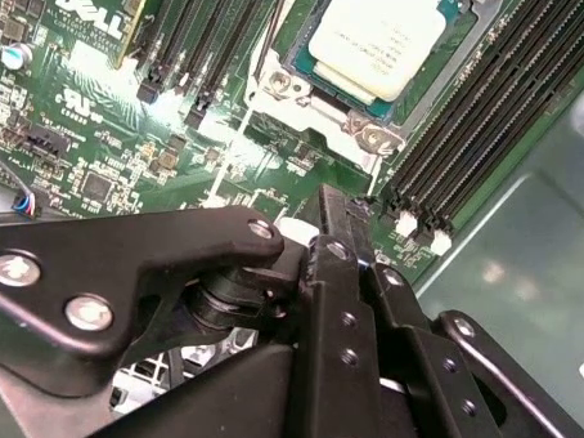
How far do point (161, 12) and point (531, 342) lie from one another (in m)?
0.186

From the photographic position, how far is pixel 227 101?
221mm

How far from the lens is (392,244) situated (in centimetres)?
25.6

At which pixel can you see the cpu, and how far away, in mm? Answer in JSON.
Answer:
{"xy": [382, 28], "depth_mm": 199}

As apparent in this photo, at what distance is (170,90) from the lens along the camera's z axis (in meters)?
0.202

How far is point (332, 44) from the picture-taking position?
201mm

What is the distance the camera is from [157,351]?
9.9cm

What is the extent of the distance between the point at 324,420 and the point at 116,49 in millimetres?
188

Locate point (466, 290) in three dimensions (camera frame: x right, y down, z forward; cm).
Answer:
(8.0, 3.3, 23.1)

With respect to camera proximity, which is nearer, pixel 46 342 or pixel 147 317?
pixel 46 342

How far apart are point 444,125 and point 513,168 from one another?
4.1cm

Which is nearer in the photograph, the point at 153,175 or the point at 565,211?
the point at 565,211

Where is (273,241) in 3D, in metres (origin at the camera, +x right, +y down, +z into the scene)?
(-0.004, 0.005, 0.112)

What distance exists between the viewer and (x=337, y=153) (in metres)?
0.232

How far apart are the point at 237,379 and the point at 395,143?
0.170 m

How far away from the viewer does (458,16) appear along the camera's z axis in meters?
0.201

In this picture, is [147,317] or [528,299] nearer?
[147,317]

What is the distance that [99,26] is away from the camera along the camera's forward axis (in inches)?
8.08
